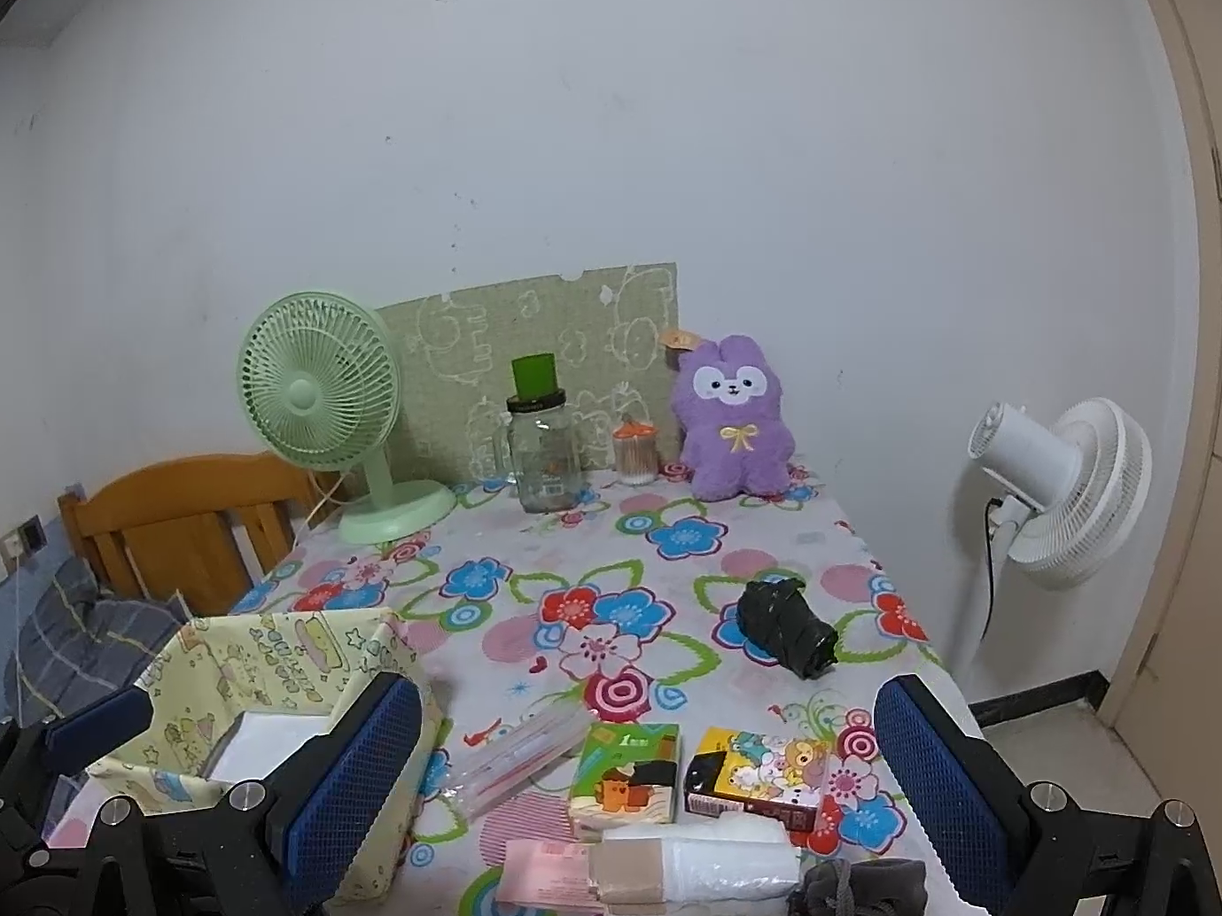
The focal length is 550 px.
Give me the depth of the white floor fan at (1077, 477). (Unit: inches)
22.4
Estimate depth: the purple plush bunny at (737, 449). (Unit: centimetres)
62.9
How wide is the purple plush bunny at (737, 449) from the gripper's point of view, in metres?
0.120
